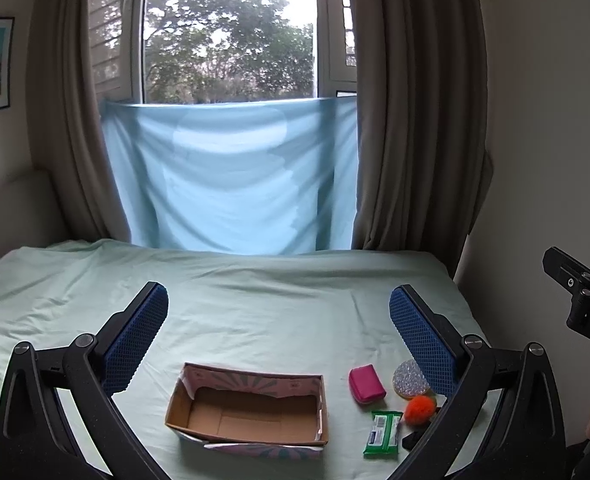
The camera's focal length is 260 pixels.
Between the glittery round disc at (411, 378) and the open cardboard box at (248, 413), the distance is 0.397 m.
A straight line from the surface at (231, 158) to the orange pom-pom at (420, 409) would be 1.098 m long.
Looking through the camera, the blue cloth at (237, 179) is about 1.097 m away.
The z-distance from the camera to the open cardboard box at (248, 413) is 0.509 m.
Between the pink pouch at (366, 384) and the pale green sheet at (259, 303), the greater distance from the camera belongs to the pale green sheet.
